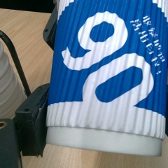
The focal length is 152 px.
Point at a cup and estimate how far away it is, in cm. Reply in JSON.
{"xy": [108, 70], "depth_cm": 6.1}
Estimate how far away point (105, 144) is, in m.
0.06
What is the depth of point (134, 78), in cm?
6.0
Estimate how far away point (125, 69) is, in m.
0.06
